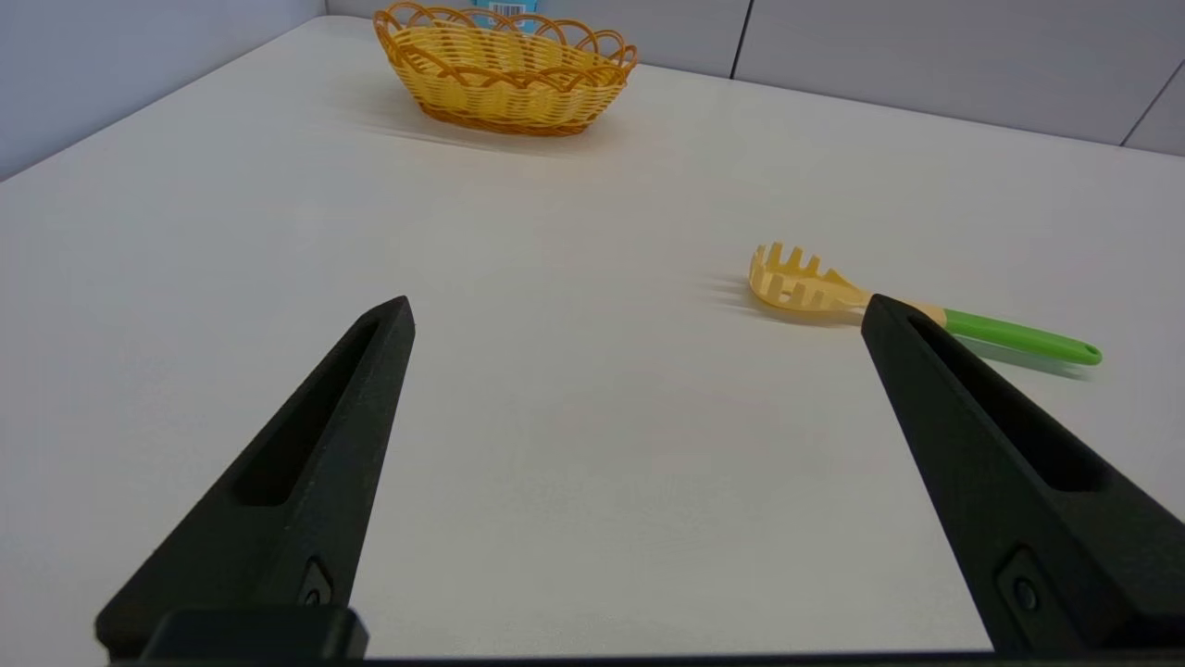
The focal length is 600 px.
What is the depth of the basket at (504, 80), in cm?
39.7
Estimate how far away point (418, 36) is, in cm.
43.4
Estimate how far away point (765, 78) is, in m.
0.591
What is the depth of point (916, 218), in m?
0.407
